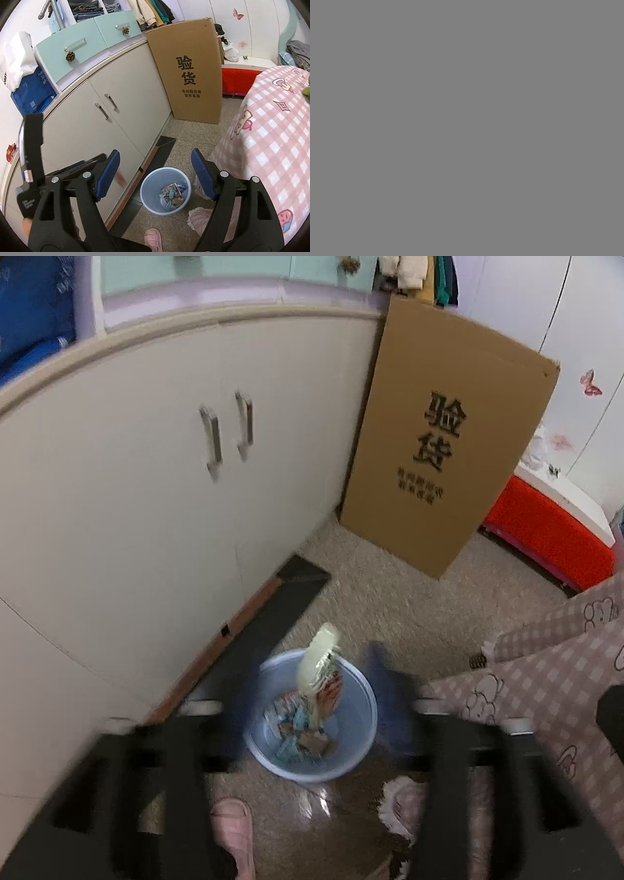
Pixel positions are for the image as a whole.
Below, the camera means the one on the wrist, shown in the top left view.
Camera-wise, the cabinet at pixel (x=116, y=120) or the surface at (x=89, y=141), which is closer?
the surface at (x=89, y=141)
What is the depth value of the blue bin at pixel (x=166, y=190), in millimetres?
652 millimetres
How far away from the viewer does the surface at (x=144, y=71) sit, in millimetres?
749 millimetres
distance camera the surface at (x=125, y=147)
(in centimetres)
69.6 centimetres
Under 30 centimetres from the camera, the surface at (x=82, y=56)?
no
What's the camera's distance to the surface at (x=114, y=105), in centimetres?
57.4 centimetres
